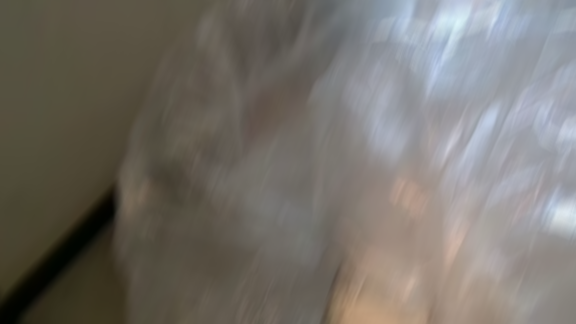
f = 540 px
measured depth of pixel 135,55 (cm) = 122
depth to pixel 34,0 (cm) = 87
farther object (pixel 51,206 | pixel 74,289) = pixel 51,206
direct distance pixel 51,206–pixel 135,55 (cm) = 36
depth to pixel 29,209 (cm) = 109
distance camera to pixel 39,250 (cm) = 113
